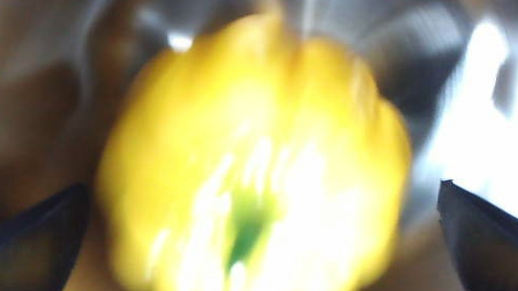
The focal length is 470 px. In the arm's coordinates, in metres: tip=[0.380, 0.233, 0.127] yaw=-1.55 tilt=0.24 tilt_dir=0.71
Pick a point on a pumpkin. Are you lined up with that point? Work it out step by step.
Pumpkin: at (254, 222)
Where the gripper would land: (266, 197)
Offset right in the picture ≈ 0.000 m
Offset up in the picture ≈ 0.003 m
Picture right, in the arm's axes = (cos(yaw), sin(yaw)) = (cos(-1.55), sin(-1.55)) = (0.021, -1.000)
Picture up, in the arm's axes = (-sin(yaw), cos(yaw)) = (1.000, 0.021)
Move = offset right * picture right + offset up * picture up = 0.000 * (0.021, -1.000) + 0.003 * (1.000, 0.021) = (0.003, 0.000) m
Target = tip + move = (0.380, 0.233) + (0.003, 0.000) = (0.383, 0.233) m
Distance to move = sqrt(0.003^2 + 0.000^2) = 0.003 m
Lined up (within 0.02 m)? 0.003 < 0.02, so yes
